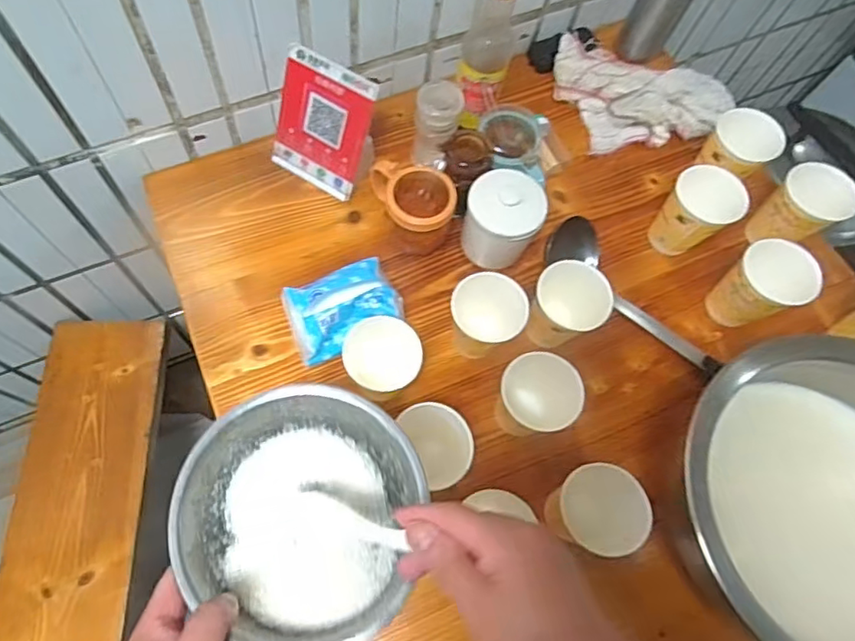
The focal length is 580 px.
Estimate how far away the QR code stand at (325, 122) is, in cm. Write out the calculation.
Edges: (337, 63), (309, 183)
Actual span ≈ 15.5 cm
Span in pixels = √((337 - 309)² + (183 - 63)²) = 123 px
Depth = focal length · actual span / span in pixels = 580 · 15.5 / 123 = 73.1 cm
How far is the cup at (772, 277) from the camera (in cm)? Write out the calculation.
Edges: (705, 299), (819, 263)
Actual span ≈ 13.8 cm
Span in pixels = √((819 - 705)² + (299 - 263)²) = 120 px
Depth = focal length · actual span / span in pixels = 580 · 13.8 / 120 = 66.7 cm
